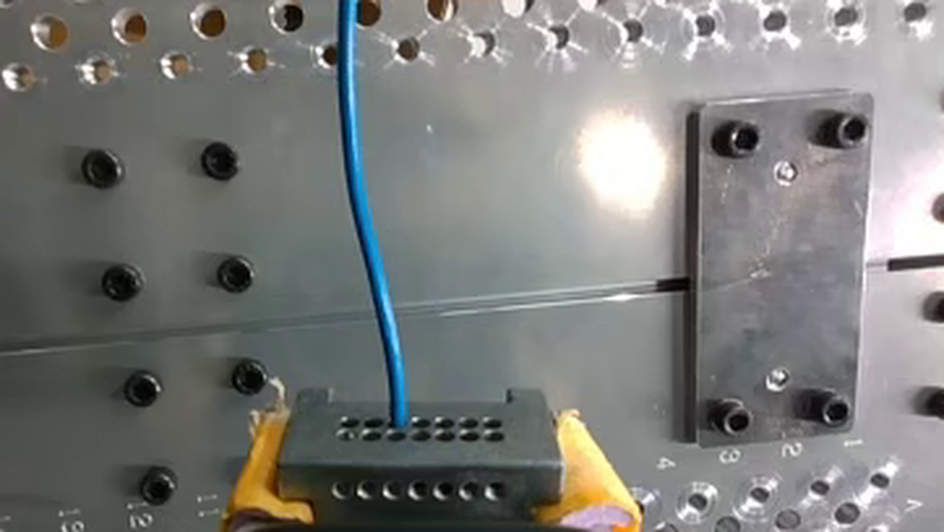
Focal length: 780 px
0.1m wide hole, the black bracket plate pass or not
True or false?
true
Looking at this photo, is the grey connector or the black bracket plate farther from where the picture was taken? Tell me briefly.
The black bracket plate, I'd say.
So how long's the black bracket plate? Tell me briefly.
close to 0.099m
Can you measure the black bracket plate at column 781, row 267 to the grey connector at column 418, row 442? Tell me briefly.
0.158m or so.
